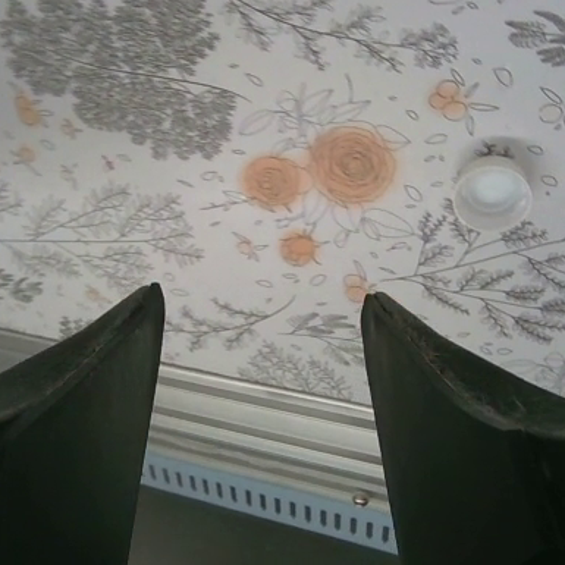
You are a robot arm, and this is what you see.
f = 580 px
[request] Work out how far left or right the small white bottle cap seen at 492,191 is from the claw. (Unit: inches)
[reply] 4 in to the right.
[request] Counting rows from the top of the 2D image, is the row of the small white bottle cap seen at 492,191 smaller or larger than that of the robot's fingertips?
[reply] Smaller.
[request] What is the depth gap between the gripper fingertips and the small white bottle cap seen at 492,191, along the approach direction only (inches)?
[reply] 3 in.
